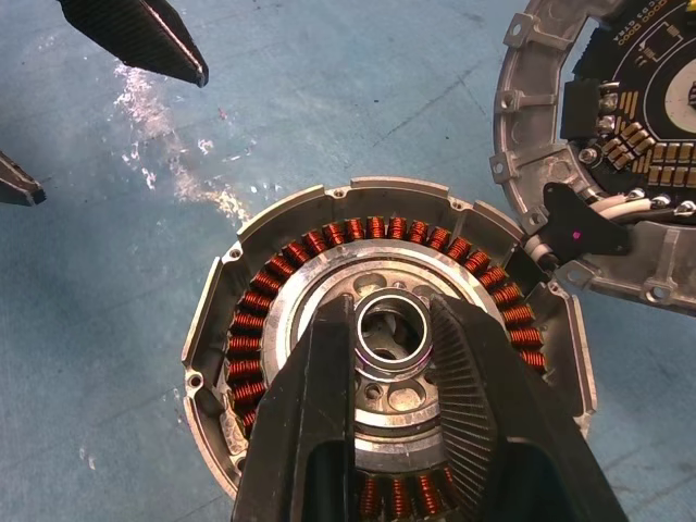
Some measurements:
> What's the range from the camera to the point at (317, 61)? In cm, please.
Roughly 20.4 centimeters
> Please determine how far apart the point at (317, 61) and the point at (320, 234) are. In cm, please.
Roughly 12.2 centimeters
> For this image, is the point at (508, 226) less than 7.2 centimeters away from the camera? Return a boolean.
False
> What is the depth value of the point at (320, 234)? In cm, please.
Roughly 12.1 centimeters
